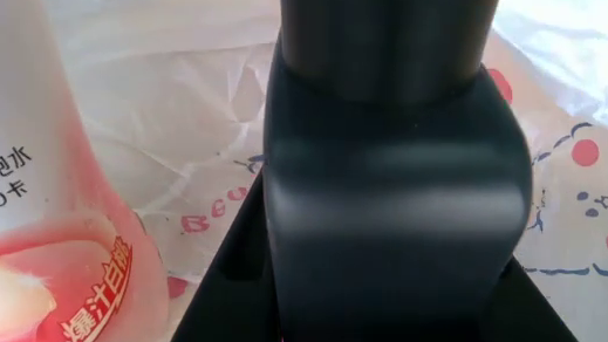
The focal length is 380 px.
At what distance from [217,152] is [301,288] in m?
0.203

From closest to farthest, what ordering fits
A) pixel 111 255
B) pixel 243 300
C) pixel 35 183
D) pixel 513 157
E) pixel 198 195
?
pixel 513 157
pixel 243 300
pixel 35 183
pixel 111 255
pixel 198 195

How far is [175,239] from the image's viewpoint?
201mm

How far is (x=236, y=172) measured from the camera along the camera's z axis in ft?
0.791

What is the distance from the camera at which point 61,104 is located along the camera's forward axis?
0.329 feet

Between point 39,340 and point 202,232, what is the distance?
0.089 m

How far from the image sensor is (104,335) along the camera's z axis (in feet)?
0.453

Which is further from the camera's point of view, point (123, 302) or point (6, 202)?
point (123, 302)

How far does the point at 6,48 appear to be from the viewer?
8.3 cm

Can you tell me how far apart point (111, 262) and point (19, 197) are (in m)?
0.043

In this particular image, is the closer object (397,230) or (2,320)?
(397,230)

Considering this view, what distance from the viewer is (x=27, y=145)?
9.4cm

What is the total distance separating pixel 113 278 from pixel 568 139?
0.184 metres

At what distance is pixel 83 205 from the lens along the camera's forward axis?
0.385 feet

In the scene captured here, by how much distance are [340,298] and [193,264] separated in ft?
0.469

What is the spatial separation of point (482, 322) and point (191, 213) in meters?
0.173

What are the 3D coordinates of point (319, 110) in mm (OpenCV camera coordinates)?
(2, -9, 56)

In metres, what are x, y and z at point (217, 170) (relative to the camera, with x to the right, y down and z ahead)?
(-0.054, 0.000, 0.243)

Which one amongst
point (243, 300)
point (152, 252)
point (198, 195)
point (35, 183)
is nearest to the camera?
point (243, 300)

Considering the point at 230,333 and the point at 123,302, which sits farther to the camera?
the point at 123,302

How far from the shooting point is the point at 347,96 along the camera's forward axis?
0.056 m

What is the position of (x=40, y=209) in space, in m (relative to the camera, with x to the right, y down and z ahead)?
(-0.069, 0.010, 0.104)

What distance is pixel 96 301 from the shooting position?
13.1 centimetres
